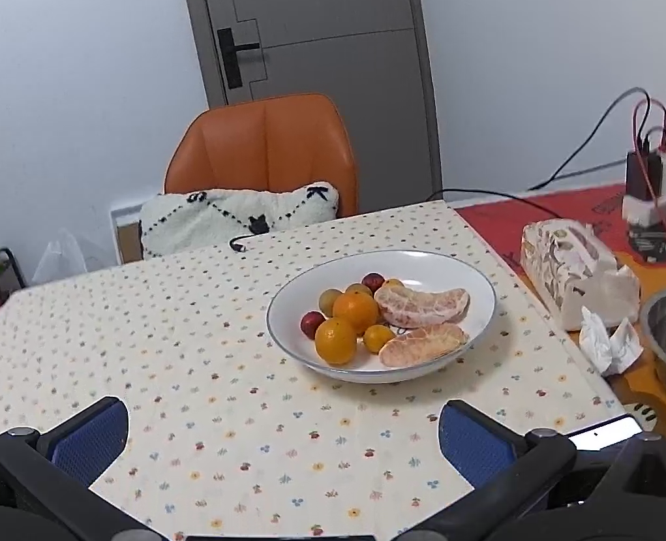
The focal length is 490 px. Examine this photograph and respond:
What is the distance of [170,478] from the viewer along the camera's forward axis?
324mm

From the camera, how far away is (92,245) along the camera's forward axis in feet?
5.861

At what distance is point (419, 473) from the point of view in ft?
1.003

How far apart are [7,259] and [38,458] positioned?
7.113 feet

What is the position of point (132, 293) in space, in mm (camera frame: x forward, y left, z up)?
(621, 271, -30)

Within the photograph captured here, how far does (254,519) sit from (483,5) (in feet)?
4.954

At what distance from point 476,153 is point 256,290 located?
51.97 inches

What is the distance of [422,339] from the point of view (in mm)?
395

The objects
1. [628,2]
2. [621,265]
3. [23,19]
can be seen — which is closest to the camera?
[621,265]

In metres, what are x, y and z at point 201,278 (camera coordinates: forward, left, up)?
(0.630, 0.173, -0.011)

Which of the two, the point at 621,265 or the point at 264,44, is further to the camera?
the point at 264,44

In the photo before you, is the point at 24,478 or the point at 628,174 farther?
the point at 628,174

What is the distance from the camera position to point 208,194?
1069mm

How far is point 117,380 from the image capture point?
0.444m

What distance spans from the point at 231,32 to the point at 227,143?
79.8cm

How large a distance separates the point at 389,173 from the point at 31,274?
1.642 meters

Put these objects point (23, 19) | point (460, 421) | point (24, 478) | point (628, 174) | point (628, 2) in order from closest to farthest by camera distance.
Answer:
1. point (24, 478)
2. point (460, 421)
3. point (628, 174)
4. point (628, 2)
5. point (23, 19)

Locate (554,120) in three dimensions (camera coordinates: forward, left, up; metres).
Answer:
(1.146, -0.589, 0.392)

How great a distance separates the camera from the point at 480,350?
417 mm

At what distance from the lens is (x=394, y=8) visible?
1745 millimetres

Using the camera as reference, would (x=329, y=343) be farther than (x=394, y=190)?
No

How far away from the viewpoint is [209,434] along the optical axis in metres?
0.364

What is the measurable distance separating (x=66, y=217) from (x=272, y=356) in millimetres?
1769
